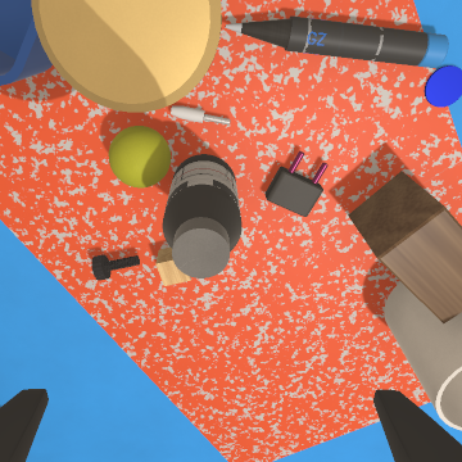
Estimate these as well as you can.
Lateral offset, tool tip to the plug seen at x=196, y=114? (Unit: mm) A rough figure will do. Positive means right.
-11

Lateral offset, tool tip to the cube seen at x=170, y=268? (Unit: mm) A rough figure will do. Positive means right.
-33

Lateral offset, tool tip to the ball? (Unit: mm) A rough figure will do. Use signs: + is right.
-45

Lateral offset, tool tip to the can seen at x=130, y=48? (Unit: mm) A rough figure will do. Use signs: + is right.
-29

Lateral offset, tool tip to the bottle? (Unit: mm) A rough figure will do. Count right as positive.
-6

